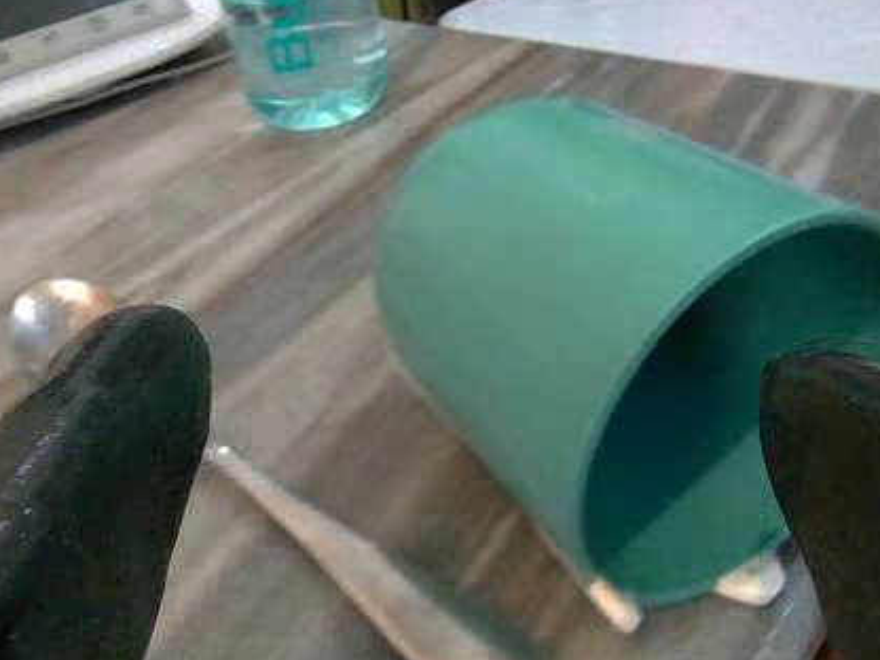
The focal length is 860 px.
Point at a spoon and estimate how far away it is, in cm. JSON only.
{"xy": [460, 648], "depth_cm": 16.6}
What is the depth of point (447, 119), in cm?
38.3
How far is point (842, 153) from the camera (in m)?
0.31
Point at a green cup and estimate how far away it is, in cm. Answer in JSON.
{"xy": [593, 278], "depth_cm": 13.9}
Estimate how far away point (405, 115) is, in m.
0.39
